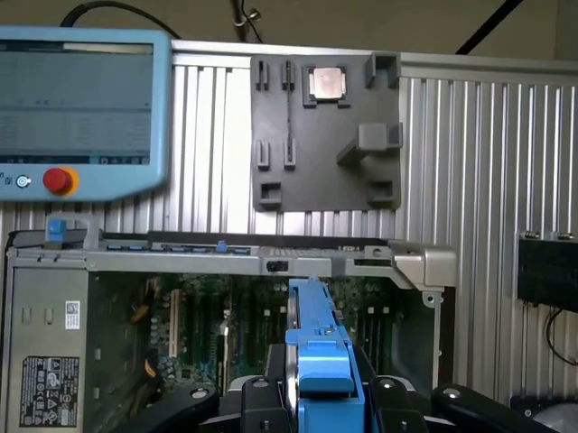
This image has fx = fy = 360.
When packing a bag, which of the red button at (57, 179) or the grey parts holder at (328, 131) is the bulkier item to fit in?
Answer:
The grey parts holder
Which of the grey parts holder at (328, 131) or the red button at (57, 179) would throw a shadow covering more area if both stood equally far from a single light?
Answer:
The grey parts holder
If the image were mistakenly rotated 180 degrees, which side of centre would the red button at (57, 179) land on, right or left?
Answer:
Right
